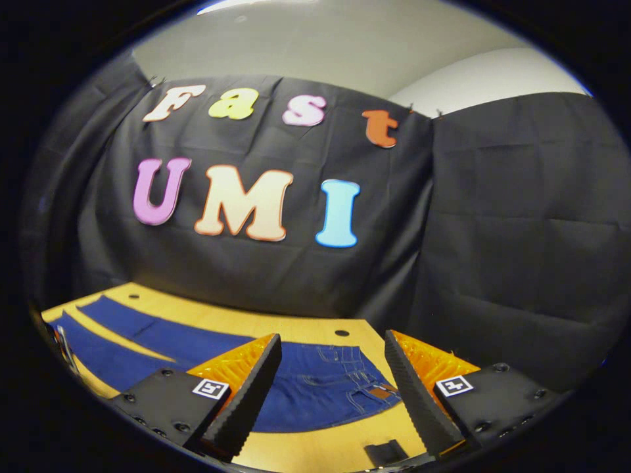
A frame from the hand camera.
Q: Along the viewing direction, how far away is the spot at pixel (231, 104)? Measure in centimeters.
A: Approximately 69.9 cm.
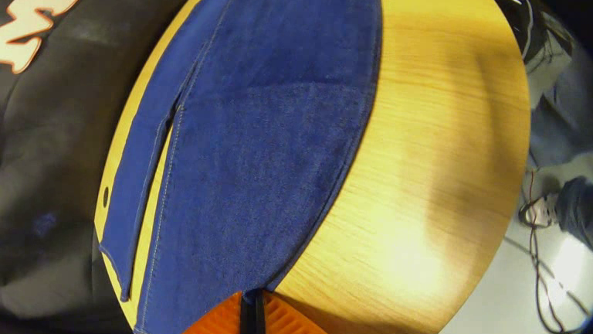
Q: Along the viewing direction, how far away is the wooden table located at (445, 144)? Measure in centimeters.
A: Approximately 9.4 cm.
